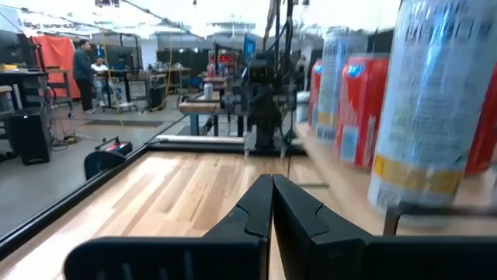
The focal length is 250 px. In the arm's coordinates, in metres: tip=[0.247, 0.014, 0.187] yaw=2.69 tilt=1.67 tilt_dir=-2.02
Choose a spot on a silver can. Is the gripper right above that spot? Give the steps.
Silver can: at (434, 101)
Going straight down, the gripper lands: below the image
Offset right in the image: about 0.103 m
Offset up in the image: about 0.053 m
Image right, in the arm's axes = (cos(yaw), sin(yaw)) = (cos(2.69), sin(2.69)) = (-0.900, 0.436)
Image up, in the arm's axes = (-sin(yaw), cos(yaw)) = (-0.436, -0.900)
Move = offset right * image right + offset up * image up = 0.103 * (-0.900, 0.436) + 0.053 * (-0.436, -0.900) = (-0.116, -0.003) m
Goal = tip + move = (0.247, 0.014) + (-0.116, -0.003) = (0.131, 0.011) m
Distance to move = sqrt((-0.116)^2 + (-0.003)^2) = 0.116 m
Lined up (within 0.02 m)? 0.116 >= 0.02, so no
